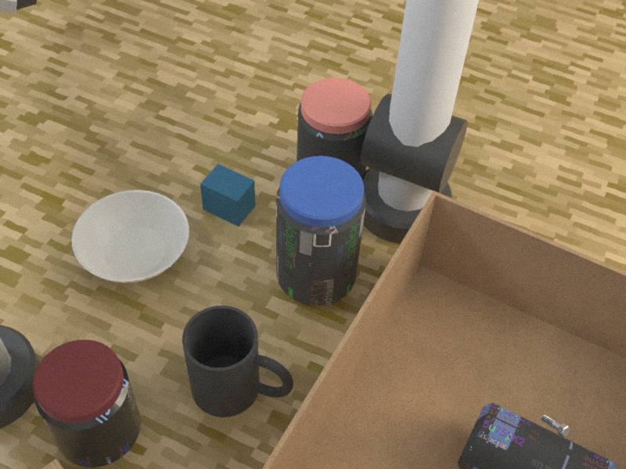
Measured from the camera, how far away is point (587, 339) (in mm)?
833

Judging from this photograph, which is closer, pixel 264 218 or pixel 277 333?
pixel 277 333

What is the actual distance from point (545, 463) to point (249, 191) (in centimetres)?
41.6

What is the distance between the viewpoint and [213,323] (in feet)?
2.482

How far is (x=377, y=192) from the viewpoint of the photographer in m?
0.905

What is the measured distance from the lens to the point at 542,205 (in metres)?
0.948

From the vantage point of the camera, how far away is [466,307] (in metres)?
0.855

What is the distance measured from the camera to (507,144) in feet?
3.300

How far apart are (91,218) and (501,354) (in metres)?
0.455

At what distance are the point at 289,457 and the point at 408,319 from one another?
22.6 cm

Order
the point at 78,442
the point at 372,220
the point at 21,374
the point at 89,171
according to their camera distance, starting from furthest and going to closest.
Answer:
the point at 89,171, the point at 372,220, the point at 21,374, the point at 78,442

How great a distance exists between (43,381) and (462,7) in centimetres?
46.7

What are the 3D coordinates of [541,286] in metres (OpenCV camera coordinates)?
(0.227, 0.052, 0.810)

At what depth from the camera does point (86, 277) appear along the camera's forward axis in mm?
864

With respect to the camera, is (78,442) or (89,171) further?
(89,171)

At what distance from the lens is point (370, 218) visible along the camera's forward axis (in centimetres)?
89.4

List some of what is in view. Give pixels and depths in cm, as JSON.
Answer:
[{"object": "block", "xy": [228, 195], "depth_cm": 88.3}, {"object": "bowl", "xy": [130, 236], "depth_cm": 89.5}]

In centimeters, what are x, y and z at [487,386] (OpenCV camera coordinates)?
(17.0, 14.9, 79.9)
